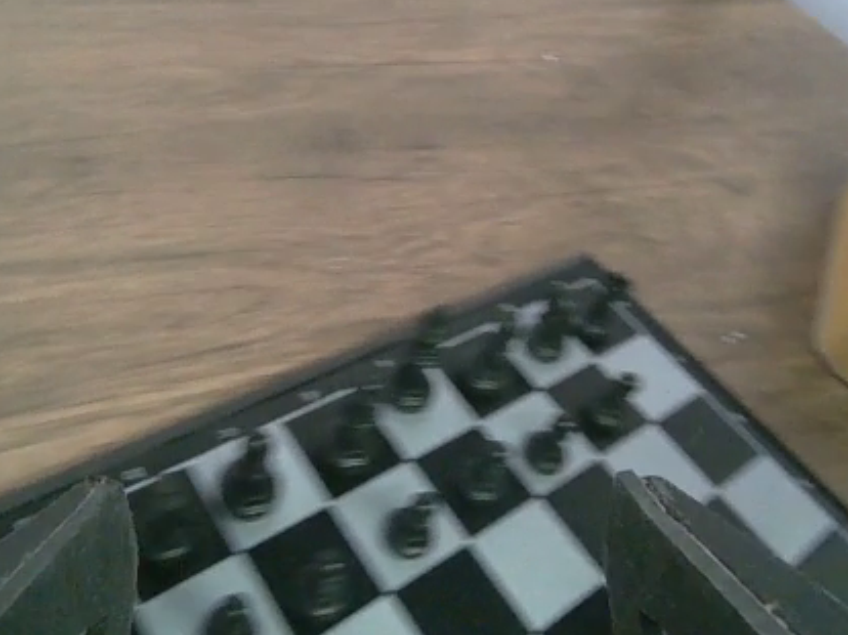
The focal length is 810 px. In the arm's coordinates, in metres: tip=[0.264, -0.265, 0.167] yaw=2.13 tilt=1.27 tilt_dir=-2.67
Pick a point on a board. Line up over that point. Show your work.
Board: pixel (478, 623)
Spot straight below the gripper: below the image
Offset right in the image ≈ 0.066 m
Offset up in the image ≈ 0.047 m
Image right, in the arm's axes = (cos(yaw), sin(yaw)) = (cos(2.13), sin(2.13)) = (-0.531, 0.848)
Image up, in the arm's axes = (-sin(yaw), cos(yaw)) = (-0.848, -0.531)
Move = offset right · image right + offset up · image up = 0.066 · (-0.531, 0.848) + 0.047 · (-0.848, -0.531) = (-0.075, 0.031) m
Target = tip + move = (0.264, -0.265) + (-0.075, 0.031) = (0.189, -0.234) m
Length of the move = √((-0.075)² + 0.031²) = 0.081 m
Lined up to begin with (within 0.02 m)? 0.081 ≥ 0.02, so no
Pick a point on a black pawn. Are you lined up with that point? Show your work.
Black pawn: pixel (228, 629)
Spot straight below the gripper: below the image
Offset right in the image ≈ -0.005 m
Offset up in the image ≈ 0.037 m
Image right, in the arm's axes = (cos(yaw), sin(yaw)) = (cos(2.13), sin(2.13)) = (-0.531, 0.848)
Image up, in the arm's axes = (-sin(yaw), cos(yaw)) = (-0.848, -0.531)
Move = offset right · image right + offset up · image up = -0.005 · (-0.531, 0.848) + 0.037 · (-0.848, -0.531) = (-0.029, -0.024) m
Target = tip + move = (0.264, -0.265) + (-0.029, -0.024) = (0.235, -0.289) m
Length of the move = √((-0.029)² + (-0.024)²) = 0.038 m
Lined up (within 0.02 m)? 0.038 ≥ 0.02, so no
